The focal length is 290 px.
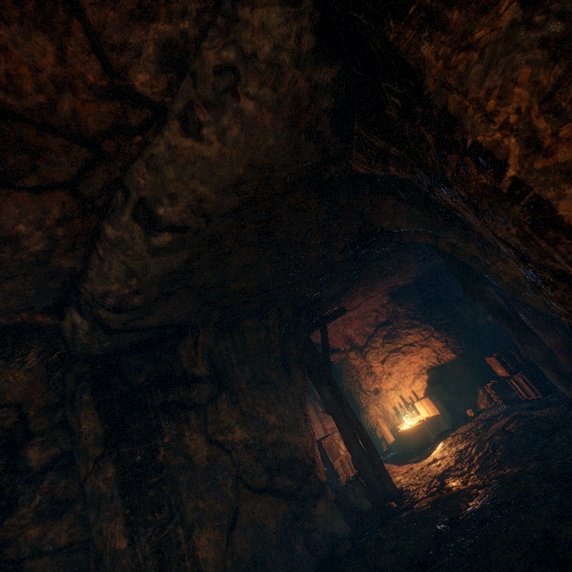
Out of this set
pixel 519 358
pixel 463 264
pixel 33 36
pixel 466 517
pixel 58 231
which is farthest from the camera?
pixel 519 358

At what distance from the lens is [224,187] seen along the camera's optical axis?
10.5ft

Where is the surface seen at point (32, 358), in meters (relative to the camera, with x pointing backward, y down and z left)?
(-4.25, 1.08, 3.77)

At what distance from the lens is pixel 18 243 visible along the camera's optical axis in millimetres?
3311

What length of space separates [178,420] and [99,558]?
5.74ft

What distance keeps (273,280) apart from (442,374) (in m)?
7.93

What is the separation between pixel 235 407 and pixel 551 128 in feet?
18.6

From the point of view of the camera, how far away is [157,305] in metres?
4.31

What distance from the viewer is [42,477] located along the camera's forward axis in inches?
165

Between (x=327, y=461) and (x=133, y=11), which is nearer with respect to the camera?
(x=133, y=11)

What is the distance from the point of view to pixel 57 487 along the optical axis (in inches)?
168

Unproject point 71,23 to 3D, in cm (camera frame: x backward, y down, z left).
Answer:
(-216, -198, 162)

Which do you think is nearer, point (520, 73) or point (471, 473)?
point (520, 73)

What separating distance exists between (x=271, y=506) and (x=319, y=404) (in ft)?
26.3

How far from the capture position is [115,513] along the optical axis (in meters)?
3.71

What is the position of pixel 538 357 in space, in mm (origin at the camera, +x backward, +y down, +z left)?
(-5609, 1411, -4952)

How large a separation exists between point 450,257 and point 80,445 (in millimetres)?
7903

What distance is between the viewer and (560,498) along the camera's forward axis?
3.26 meters

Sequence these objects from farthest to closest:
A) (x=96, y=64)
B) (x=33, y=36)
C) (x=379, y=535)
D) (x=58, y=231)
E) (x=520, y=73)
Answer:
(x=379, y=535) → (x=58, y=231) → (x=96, y=64) → (x=33, y=36) → (x=520, y=73)

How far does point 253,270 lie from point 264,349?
254 centimetres

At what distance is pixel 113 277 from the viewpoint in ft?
12.7

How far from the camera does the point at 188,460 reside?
445 cm
